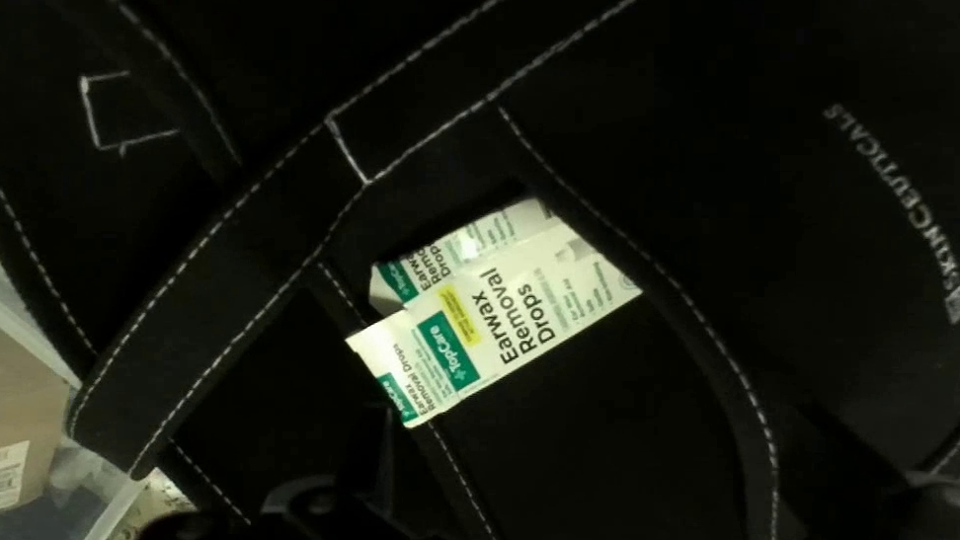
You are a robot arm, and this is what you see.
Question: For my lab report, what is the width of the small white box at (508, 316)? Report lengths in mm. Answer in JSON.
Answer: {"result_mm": 41}

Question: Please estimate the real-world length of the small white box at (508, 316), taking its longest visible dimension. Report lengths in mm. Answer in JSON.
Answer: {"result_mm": 88}

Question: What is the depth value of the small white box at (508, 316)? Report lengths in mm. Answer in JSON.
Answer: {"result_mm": 250}

